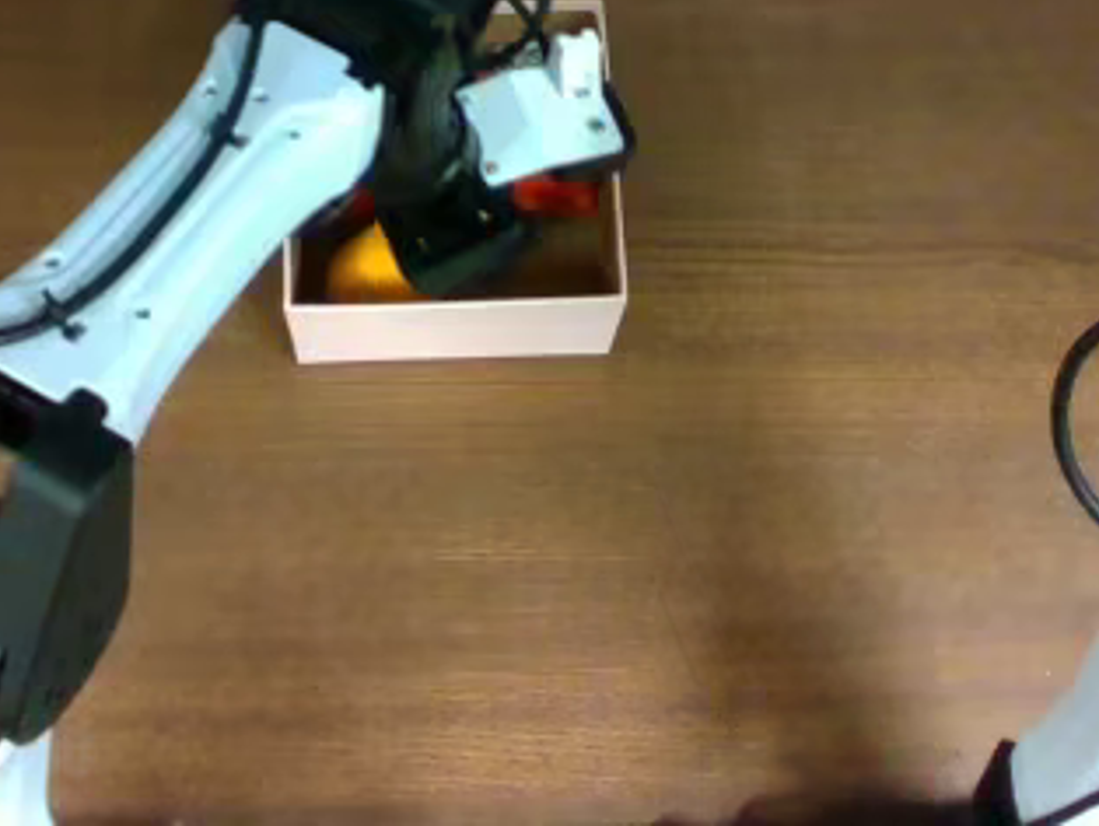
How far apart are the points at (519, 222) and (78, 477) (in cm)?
33.3
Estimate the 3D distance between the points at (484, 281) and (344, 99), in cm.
27.2
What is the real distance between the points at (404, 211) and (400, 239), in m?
0.018
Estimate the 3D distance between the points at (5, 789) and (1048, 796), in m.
0.422
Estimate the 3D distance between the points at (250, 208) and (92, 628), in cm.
14.5
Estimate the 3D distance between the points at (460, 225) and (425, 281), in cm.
3.1
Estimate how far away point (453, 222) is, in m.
0.758
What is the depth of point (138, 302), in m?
0.500
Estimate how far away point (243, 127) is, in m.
0.551
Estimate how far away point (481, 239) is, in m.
0.750
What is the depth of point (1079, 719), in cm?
65.4
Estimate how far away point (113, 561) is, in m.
0.500
